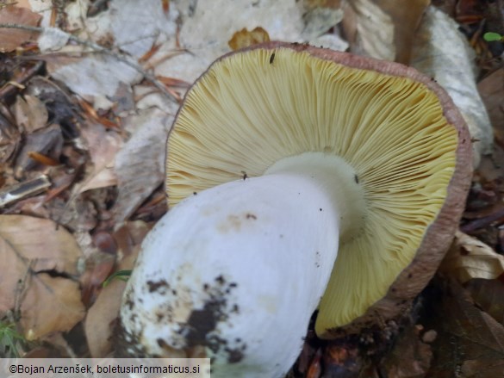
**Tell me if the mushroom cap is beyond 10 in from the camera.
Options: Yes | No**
No

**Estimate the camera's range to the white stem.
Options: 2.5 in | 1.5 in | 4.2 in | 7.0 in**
7.0 in

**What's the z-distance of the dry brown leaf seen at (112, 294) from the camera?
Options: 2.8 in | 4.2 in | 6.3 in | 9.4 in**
9.4 in

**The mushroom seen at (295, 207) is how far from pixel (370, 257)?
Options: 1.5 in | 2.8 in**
1.5 in

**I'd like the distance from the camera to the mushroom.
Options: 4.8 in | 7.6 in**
7.6 in

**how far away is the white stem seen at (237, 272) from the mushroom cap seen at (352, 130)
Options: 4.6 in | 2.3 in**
2.3 in

